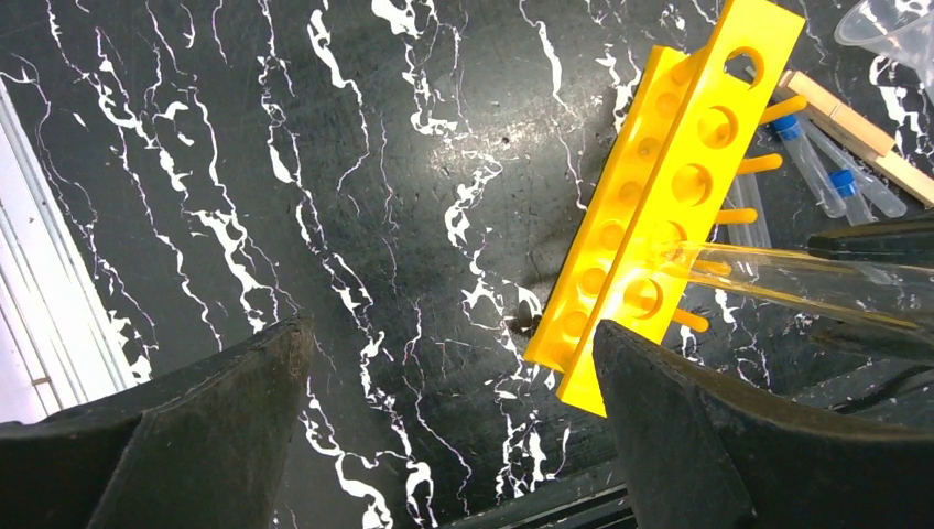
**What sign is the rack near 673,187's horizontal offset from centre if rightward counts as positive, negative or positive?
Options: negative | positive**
positive

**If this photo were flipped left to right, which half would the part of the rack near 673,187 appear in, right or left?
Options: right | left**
left

